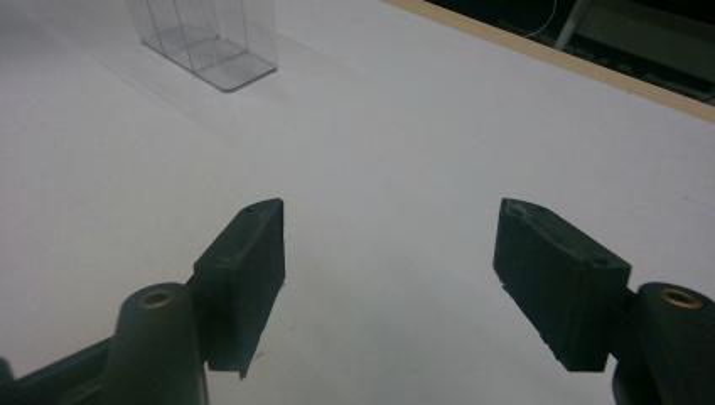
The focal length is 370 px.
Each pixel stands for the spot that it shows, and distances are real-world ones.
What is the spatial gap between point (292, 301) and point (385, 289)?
4.7 cm

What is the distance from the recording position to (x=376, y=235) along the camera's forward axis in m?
0.21

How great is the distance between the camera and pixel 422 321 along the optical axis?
17.8 centimetres

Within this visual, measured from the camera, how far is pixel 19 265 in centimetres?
18.1

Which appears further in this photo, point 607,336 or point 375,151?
point 375,151

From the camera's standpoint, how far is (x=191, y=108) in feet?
0.90

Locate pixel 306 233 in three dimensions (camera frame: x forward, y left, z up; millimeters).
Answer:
(208, 29, -18)

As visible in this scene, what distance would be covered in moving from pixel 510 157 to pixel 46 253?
28.8 cm

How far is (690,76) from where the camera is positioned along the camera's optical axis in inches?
58.19

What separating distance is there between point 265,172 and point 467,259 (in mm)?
135

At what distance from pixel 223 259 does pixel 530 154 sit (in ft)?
0.84

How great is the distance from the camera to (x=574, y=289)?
7.1cm

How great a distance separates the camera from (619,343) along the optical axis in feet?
0.22

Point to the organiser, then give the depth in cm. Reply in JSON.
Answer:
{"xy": [208, 41], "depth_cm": 26.2}

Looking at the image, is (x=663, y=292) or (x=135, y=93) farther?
(x=135, y=93)

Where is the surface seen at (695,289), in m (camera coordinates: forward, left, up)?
(0.203, -0.189, -0.049)

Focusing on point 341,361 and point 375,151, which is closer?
point 341,361

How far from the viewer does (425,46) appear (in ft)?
1.22
